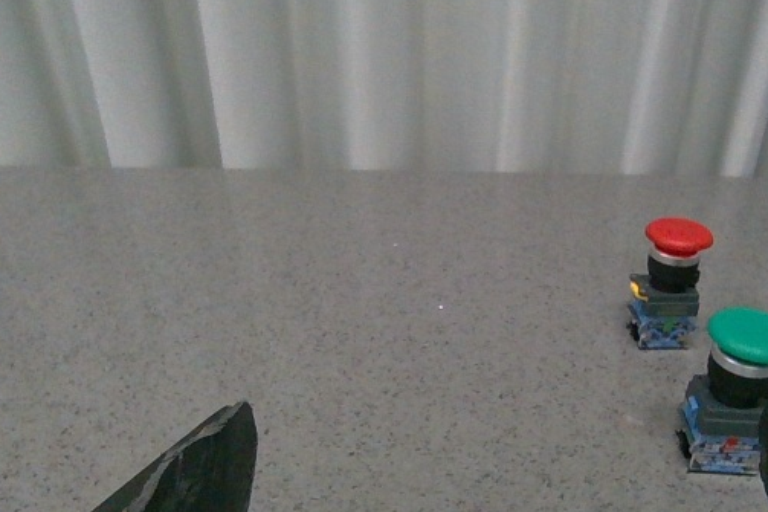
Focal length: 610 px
- the red button at pixel x=680, y=237 forward distance from tips along the approach axis: 24.1cm
- distance camera to the green button at pixel x=755, y=337: 26.6cm
- the red button at pixel x=680, y=237 side relative to gripper (left/right): right
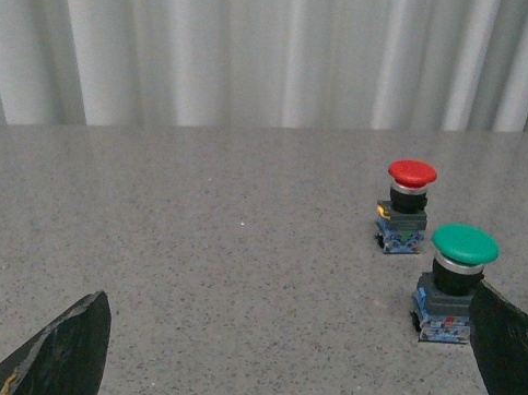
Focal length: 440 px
- the red button at pixel x=411, y=174 forward distance from tips along the approach axis: 24.1cm
- distance camera to the green button at pixel x=462, y=242: 26.9cm
- the red button at pixel x=411, y=174 side relative to gripper (left/right): right
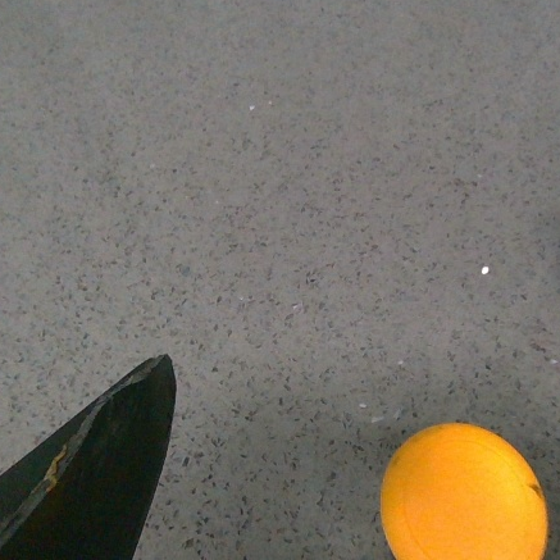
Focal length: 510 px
- distance camera to the yellow button at pixel x=463, y=499: 11.6cm
- the yellow button at pixel x=463, y=499 side relative to gripper (left/right): right
